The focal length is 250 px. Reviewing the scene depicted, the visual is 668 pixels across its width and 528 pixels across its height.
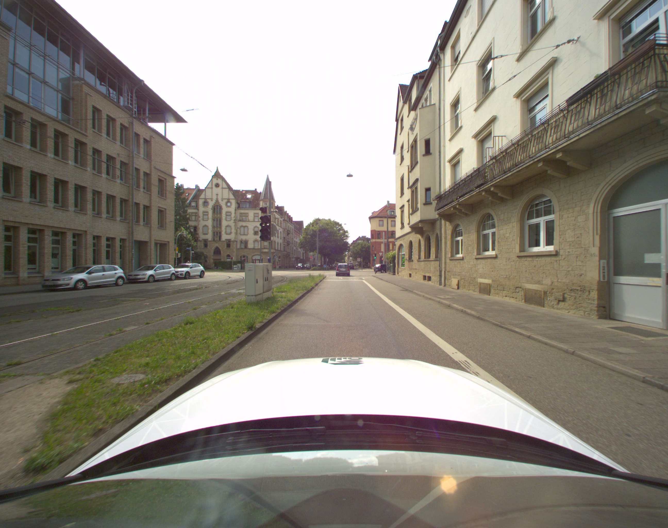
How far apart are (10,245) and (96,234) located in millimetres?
4757

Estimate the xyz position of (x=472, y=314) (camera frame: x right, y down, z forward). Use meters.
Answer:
(4.15, 1.59, 7.74)

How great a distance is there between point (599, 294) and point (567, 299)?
0.94 meters

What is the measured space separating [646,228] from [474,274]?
6977 mm

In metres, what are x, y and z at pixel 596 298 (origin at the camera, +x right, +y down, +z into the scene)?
(6.66, 0.93, 6.46)

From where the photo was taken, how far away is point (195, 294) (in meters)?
11.9

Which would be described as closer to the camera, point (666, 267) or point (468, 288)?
point (666, 267)

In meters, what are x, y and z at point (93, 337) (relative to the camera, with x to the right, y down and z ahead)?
(-5.02, 1.52, 5.10)

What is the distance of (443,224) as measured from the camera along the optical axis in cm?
1606

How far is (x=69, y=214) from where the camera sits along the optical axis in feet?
58.3

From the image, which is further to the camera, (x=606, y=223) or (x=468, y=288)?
(x=468, y=288)

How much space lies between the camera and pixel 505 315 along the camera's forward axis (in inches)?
290

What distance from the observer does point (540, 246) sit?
863 cm

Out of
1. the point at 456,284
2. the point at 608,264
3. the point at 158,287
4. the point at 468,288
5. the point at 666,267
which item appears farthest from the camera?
the point at 158,287

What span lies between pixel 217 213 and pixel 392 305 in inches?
2553

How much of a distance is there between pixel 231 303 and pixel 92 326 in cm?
347

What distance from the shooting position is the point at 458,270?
14296 millimetres

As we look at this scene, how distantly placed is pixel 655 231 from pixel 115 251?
30564mm

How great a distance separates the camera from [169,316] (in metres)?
7.23

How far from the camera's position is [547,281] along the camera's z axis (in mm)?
8020

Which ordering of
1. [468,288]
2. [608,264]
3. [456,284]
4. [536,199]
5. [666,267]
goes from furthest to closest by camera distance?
1. [456,284]
2. [468,288]
3. [536,199]
4. [608,264]
5. [666,267]

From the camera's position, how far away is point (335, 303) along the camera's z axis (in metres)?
9.91

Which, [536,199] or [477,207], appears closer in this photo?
[536,199]
